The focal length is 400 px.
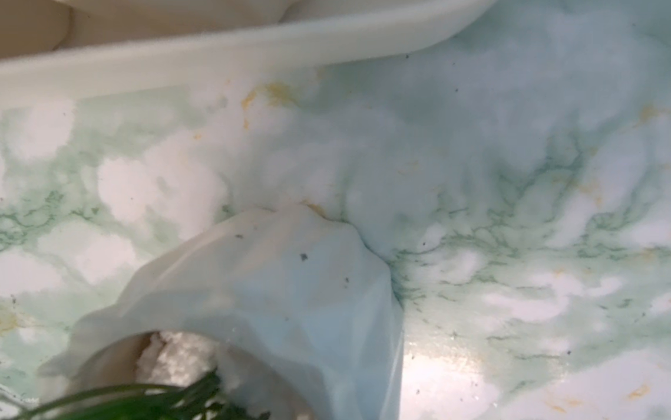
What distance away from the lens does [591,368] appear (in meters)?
0.146

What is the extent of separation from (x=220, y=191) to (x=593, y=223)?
13.8 centimetres

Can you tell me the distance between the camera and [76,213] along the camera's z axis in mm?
171

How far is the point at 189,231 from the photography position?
0.164 metres

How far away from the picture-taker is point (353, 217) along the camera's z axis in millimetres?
151

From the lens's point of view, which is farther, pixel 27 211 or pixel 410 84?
pixel 27 211

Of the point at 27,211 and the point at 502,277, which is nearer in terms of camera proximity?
the point at 502,277

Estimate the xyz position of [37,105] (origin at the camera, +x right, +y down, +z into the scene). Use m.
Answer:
(-0.122, -0.039, 0.165)

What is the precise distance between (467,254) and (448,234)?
10mm

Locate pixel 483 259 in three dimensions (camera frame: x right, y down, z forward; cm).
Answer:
(5.5, 1.8, 14.7)

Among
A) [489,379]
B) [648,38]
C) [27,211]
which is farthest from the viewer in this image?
[27,211]

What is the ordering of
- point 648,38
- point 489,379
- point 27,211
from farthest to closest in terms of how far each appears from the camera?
point 27,211, point 489,379, point 648,38

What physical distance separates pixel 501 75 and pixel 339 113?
0.185ft

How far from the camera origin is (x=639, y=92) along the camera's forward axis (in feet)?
0.427

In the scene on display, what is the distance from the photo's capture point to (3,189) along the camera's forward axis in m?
0.175

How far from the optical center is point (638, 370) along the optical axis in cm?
14.4

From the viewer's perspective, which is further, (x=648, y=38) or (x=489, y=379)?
(x=489, y=379)

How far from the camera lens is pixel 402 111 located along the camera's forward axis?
0.143 m

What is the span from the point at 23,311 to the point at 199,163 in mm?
114

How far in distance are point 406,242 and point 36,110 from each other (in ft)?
0.521

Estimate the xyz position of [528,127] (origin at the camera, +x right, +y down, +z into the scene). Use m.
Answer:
(0.067, -0.026, 0.137)

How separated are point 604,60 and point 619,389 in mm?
112

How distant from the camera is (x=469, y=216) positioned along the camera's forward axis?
0.145 m
